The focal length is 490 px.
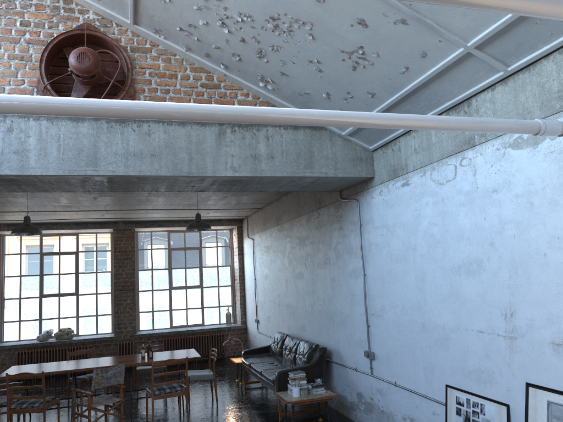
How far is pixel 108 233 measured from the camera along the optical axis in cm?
1404

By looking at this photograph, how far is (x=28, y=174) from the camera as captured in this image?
17.3 ft

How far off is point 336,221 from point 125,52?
3930 millimetres

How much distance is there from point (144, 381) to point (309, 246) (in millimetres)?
5182

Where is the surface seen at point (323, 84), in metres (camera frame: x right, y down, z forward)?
(0.46, -1.42, 5.45)

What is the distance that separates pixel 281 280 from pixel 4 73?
680 cm

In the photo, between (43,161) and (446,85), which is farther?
(43,161)

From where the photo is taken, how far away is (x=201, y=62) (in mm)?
5996

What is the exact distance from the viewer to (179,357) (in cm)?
836

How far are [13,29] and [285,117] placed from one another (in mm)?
4406

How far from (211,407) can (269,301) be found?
3.58 m

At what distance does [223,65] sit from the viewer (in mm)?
5861

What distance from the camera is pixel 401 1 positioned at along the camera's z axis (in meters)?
3.85

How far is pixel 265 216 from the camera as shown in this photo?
11829 millimetres

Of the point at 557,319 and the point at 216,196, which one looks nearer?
the point at 557,319

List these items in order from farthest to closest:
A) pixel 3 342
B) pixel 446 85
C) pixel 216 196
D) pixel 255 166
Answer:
pixel 3 342 → pixel 216 196 → pixel 255 166 → pixel 446 85

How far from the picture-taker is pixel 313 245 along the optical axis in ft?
28.6

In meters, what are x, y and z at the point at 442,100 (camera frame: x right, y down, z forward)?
(1.61, -1.11, 4.87)

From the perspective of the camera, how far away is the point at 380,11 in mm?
4040

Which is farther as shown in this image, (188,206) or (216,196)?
(188,206)

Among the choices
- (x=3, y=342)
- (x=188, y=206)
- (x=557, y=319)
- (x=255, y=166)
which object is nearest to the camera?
(x=557, y=319)

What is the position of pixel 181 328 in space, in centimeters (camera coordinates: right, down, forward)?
(-290, 340, 1411)

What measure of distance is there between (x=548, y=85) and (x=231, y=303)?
12.2 meters
